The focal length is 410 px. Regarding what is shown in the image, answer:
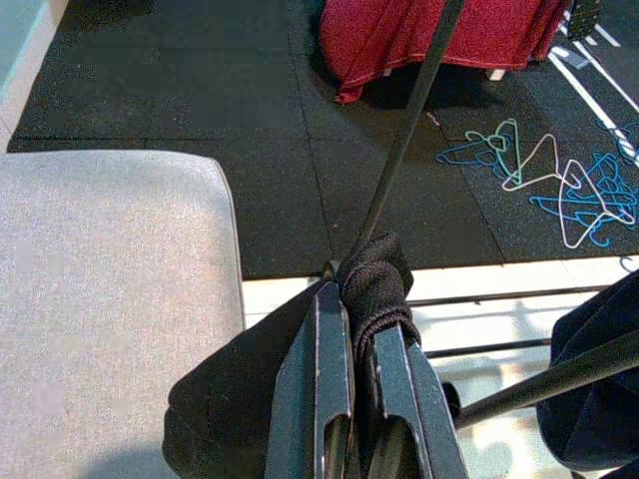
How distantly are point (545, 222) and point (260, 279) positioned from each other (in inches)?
33.03

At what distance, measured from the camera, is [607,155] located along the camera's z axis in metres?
1.391

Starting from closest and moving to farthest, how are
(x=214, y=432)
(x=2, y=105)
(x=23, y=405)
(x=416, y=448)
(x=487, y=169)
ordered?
(x=416, y=448) < (x=214, y=432) < (x=23, y=405) < (x=2, y=105) < (x=487, y=169)

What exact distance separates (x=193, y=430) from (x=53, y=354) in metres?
0.366

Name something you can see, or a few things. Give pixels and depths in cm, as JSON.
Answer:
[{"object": "black garment", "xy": [374, 280], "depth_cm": 9.0}]

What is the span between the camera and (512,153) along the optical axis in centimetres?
132.1

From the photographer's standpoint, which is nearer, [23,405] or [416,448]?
[416,448]

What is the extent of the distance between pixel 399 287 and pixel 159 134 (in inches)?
45.41

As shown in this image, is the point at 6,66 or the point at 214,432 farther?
the point at 6,66

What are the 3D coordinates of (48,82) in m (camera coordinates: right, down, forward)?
(-0.785, -0.439, 1.152)

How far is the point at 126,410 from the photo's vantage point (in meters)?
0.387

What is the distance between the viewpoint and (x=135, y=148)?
105.7 cm

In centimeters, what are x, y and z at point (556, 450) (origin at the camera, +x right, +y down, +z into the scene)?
(27.7, 25.5, 48.0)

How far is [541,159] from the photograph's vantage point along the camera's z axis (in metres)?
1.327

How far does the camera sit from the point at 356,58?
1.261 m

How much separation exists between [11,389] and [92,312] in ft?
0.311

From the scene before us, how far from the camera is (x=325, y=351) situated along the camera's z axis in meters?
0.074

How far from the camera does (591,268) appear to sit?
1105 millimetres
